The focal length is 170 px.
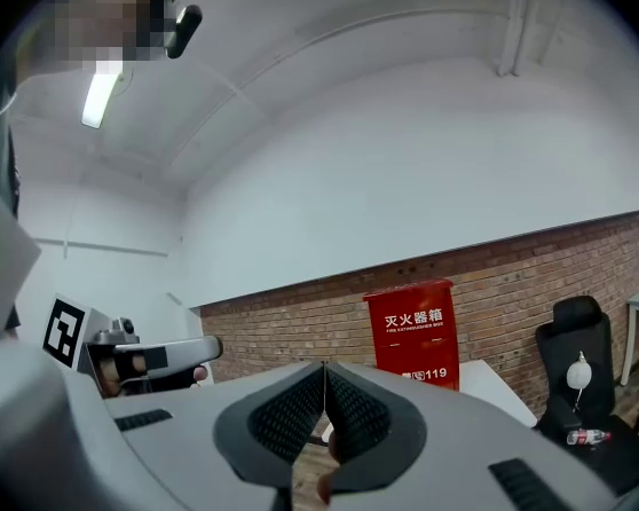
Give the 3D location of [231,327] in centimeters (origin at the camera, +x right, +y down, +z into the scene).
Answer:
(-87.8, 69.6, 154.3)

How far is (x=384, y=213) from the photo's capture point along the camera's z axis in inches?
37.22

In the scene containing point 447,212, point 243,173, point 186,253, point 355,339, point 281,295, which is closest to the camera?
point 447,212

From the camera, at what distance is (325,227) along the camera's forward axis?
3.587ft

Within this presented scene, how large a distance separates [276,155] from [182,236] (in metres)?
1.649

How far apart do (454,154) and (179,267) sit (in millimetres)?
2838

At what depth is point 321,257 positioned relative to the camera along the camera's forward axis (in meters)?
1.075

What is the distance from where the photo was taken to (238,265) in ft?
4.595

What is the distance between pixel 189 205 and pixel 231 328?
5.659 ft

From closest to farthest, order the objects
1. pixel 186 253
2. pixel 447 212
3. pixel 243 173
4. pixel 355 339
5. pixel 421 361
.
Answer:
pixel 421 361, pixel 447 212, pixel 355 339, pixel 243 173, pixel 186 253

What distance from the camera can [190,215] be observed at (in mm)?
1962

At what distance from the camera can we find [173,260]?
1796 millimetres

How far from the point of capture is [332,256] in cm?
104.4

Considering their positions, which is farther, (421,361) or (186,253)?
(186,253)

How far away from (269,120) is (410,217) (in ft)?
5.614

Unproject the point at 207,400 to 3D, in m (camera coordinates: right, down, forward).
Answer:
(-0.057, 0.071, 0.061)

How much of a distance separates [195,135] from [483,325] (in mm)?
2923

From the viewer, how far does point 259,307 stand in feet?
4.632

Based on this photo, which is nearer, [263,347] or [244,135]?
[263,347]

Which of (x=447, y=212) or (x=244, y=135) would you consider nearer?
(x=447, y=212)

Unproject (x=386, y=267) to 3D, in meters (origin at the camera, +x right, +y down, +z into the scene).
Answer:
(0.412, 0.071, 1.016)

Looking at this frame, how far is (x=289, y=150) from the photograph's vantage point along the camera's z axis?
135.0 centimetres

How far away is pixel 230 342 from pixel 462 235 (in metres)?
2.073
